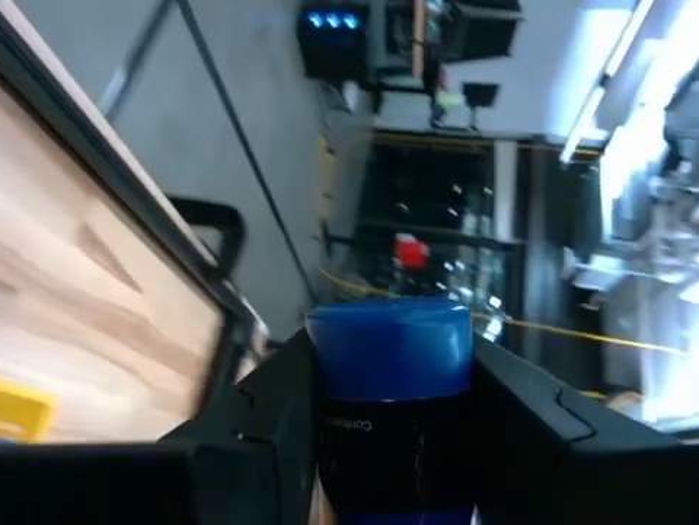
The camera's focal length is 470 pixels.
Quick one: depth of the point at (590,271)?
4.69 m
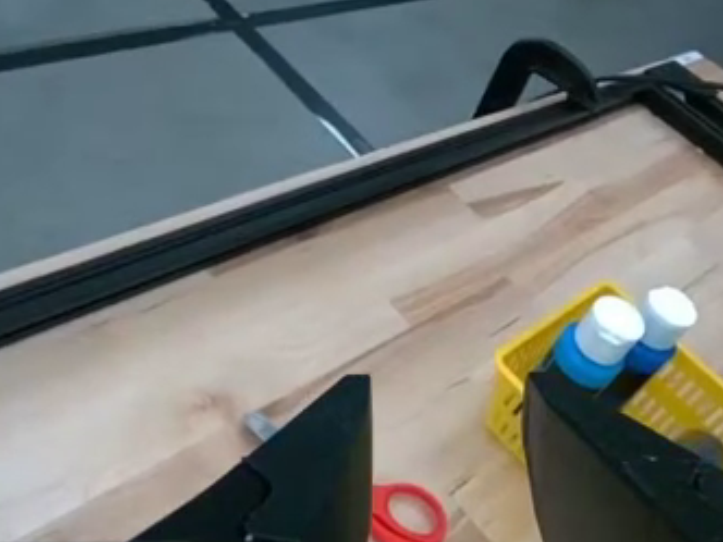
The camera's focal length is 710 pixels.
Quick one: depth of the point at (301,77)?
2.13 m
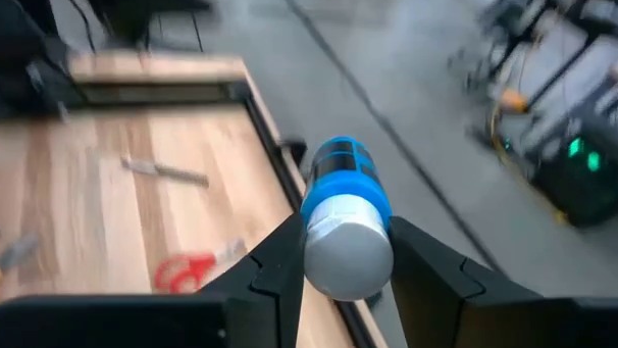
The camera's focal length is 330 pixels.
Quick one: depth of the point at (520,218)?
2.14 m
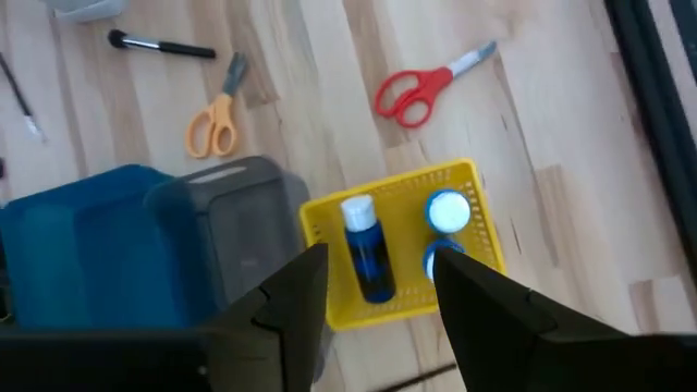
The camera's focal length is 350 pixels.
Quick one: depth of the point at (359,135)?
0.36 m
